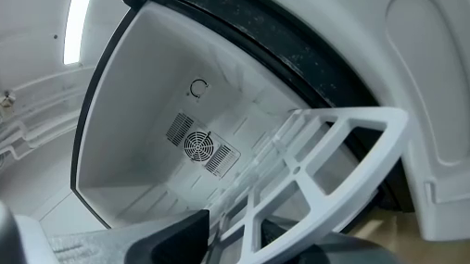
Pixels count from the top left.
How wide do my fingers need to spread to hold the round fan vent at (x=198, y=147)?

82 mm

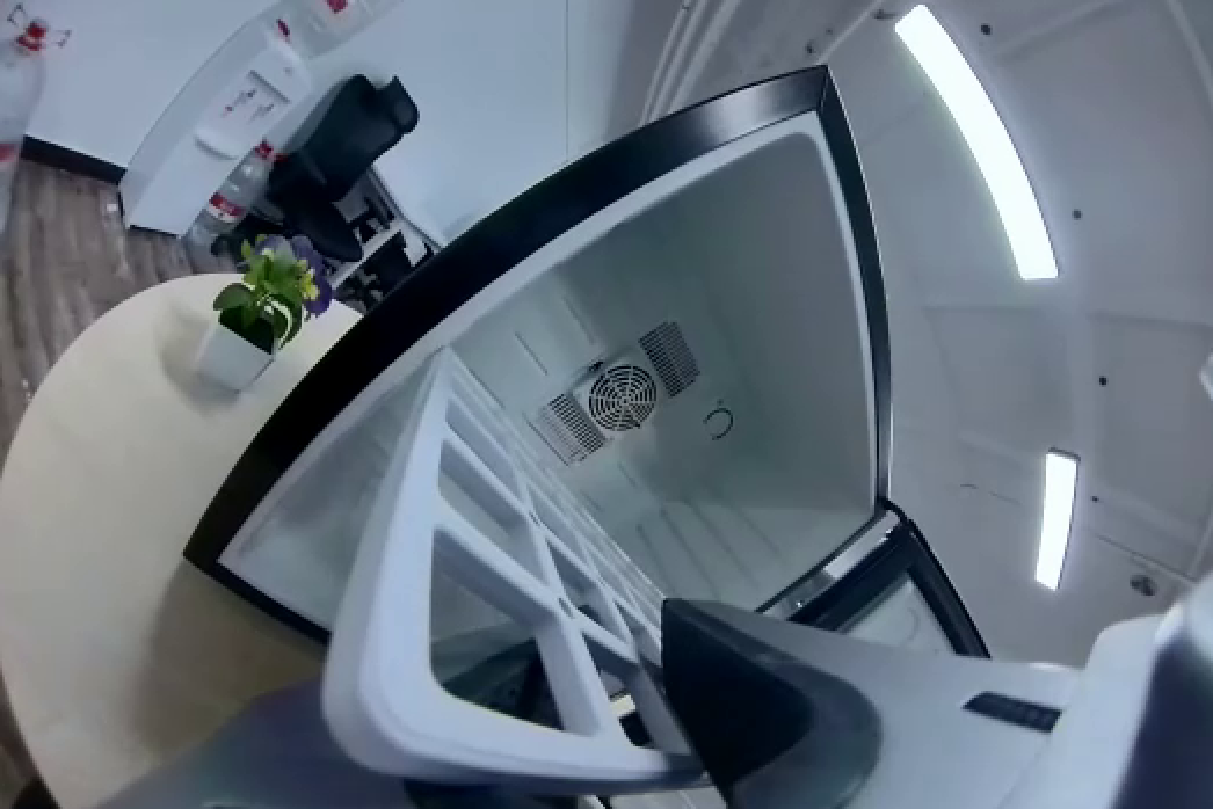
How wide do my fingers need to spread to hold the little round fan vent at (x=620, y=399)?

83 mm

